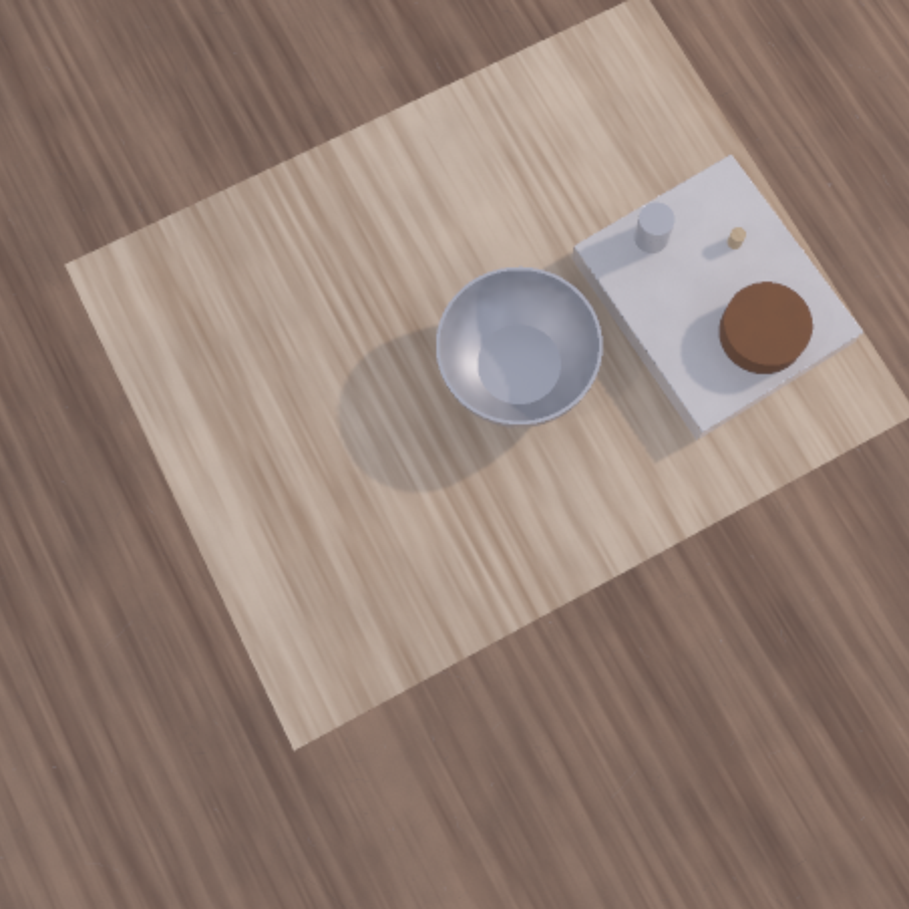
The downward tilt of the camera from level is 75 degrees.
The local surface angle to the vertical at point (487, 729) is 90 degrees.
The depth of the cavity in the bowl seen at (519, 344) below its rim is 3.0 centimetres.
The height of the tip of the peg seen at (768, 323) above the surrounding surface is 1.4 centimetres.
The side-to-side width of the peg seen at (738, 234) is 0.8 centimetres.
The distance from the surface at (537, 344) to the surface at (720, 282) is 10.3 centimetres.
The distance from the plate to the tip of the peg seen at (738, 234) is 1.0 centimetres.
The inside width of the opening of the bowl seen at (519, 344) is 8.1 centimetres.
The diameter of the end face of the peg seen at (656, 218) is 1.9 centimetres.
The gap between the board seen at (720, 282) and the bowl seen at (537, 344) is 1.9 centimetres.
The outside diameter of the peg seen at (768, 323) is 4.6 centimetres.
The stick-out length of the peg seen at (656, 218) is 2.1 centimetres.
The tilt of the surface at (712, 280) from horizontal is 0 degrees.
